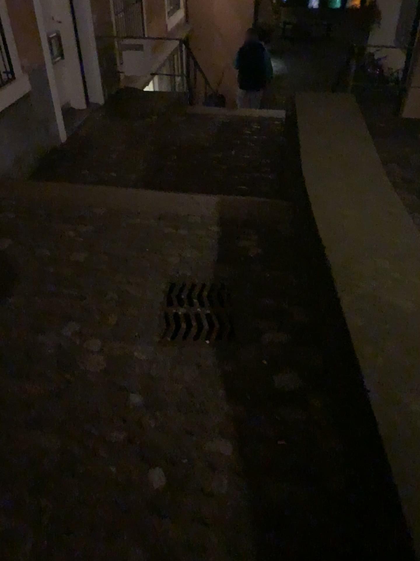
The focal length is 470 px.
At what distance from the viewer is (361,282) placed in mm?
1967

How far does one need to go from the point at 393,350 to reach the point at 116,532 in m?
1.11

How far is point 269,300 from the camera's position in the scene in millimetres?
2426

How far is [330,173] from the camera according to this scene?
275 centimetres

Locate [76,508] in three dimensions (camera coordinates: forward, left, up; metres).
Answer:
(1.55, 0.44, -0.78)

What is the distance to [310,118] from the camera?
11.6 ft

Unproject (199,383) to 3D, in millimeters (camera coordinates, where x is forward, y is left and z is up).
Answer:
(1981, 43, -463)

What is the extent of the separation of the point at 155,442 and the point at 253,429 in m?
0.38

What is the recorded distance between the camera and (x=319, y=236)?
2316mm

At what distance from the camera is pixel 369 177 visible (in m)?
2.69

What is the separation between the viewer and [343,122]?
3.35m

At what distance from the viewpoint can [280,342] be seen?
2.17 meters

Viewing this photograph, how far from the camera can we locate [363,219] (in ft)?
7.75

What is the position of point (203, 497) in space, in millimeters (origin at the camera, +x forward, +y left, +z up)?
(1554, 19, -743)
